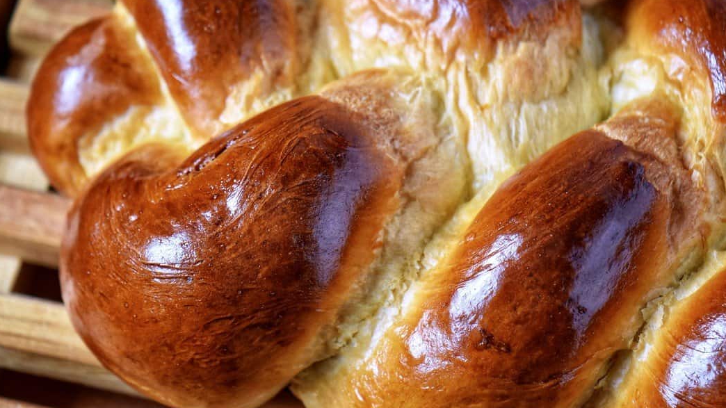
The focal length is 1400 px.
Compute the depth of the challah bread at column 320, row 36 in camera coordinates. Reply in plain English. The challah bread at column 320, row 36 appears at a camera distance of 39 cm.
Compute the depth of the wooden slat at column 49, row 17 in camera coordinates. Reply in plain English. Seen from the camera, the wooden slat at column 49, row 17 lies at a depth of 45 cm.
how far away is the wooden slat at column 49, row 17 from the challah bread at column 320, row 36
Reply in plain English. The 3D distance between the challah bread at column 320, row 36 and the wooden slat at column 49, row 17 comes to 11 cm.
